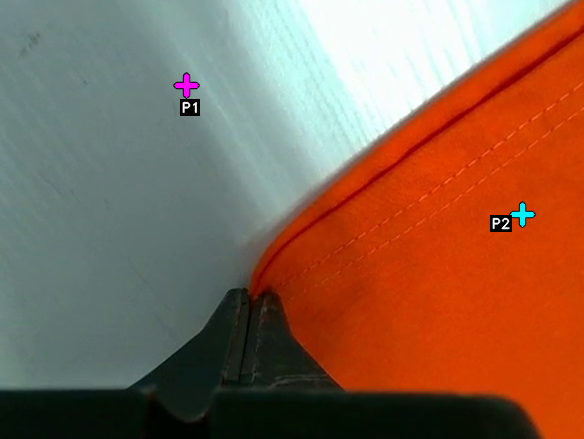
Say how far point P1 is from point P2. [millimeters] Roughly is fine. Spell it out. ninety-six millimetres
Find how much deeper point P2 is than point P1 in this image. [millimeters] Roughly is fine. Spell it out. twenty-two millimetres
